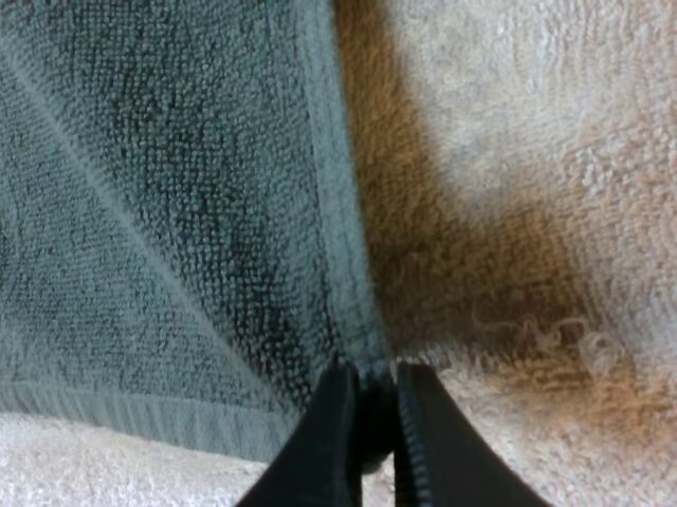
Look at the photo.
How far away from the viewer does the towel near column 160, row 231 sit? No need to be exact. 0.16 m or so.
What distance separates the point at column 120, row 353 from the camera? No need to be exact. It's about 0.17 m away.
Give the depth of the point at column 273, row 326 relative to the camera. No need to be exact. 0.14 m or so.
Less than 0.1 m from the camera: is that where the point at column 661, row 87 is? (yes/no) no
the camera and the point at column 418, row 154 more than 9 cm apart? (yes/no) yes
